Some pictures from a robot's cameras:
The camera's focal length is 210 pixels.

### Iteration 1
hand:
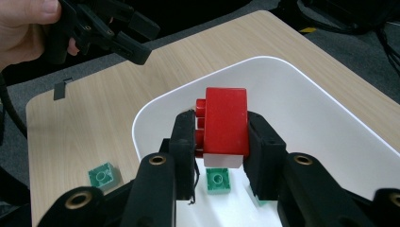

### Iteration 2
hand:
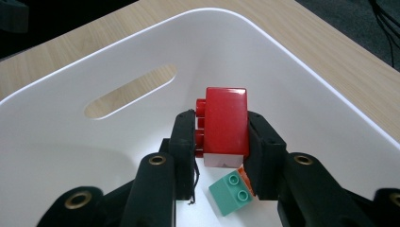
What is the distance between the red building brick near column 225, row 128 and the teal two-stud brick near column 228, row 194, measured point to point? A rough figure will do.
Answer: 0.13 m
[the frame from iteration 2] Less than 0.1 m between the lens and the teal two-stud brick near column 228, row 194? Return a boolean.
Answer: false
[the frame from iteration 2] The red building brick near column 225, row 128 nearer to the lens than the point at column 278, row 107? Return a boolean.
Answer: true
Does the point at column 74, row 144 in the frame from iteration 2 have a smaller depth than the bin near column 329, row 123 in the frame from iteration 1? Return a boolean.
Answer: true
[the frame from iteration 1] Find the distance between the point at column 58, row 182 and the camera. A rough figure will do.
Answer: 0.31 m
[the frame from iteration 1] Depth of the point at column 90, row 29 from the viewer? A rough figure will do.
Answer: 0.21 m
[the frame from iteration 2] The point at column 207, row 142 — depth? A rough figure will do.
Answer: 0.09 m
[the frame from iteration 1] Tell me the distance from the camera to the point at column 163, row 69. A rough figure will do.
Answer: 0.44 m
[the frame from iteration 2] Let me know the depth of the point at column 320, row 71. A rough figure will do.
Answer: 0.29 m
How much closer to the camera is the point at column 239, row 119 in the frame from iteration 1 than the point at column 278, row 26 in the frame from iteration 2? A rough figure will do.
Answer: 0.24 m
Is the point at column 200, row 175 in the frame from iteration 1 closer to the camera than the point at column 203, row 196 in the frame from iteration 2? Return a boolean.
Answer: false
